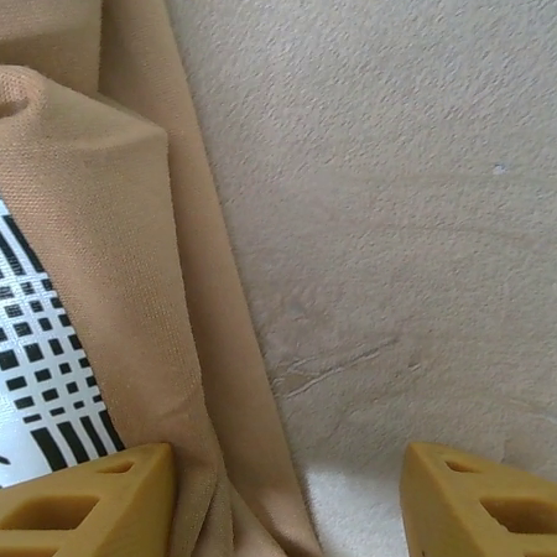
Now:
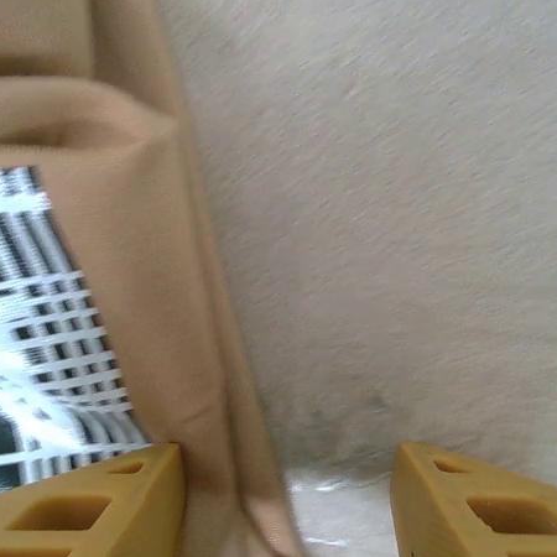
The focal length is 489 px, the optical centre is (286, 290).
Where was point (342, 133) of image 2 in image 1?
[239, 39]
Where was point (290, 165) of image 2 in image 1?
[196, 77]
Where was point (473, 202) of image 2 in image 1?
[364, 93]
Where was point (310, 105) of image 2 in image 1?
[208, 17]
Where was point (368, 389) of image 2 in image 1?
[285, 294]
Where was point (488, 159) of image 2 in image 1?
[374, 48]
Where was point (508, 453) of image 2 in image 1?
[425, 353]
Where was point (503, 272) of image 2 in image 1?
[400, 162]
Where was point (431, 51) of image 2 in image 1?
out of view
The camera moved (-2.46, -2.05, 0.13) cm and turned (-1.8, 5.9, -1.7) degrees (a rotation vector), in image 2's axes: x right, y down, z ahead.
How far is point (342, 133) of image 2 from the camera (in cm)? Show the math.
Match in image 1: (239, 39)
Lens distortion: small
Corrected for the turn = (239, 39) rotated by (1.8, -5.9, 1.7) degrees = (194, 13)
Disparity in x = 194 - 342 = -148 px
Pixels from centre = 194 - 286 = -92 px
Depth = (focal length * move right - pixels from centre * move ahead) / disparity = (489 * (-2.46) - (-92) * 0.13) / (-148) = (-1202.94 - (-11.96)) / (-148) = -1190.98 / (-148) = 8.0 cm
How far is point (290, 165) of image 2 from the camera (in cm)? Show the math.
Match in image 1: (196, 77)
Lens distortion: small
Corrected for the turn = (196, 77) rotated by (1.8, -5.9, 1.7) degrees = (148, 50)
Disparity in x = 148 - 290 = -142 px
Pixels from centre = 148 - 286 = -138 px
Depth = (focal length * move right - pixels from centre * move ahead) / disparity = (489 * (-2.46) - (-138) * 0.13) / (-142) = (-1202.94 - (-17.94)) / (-142) = -1185 / (-142) = 8.3 cm
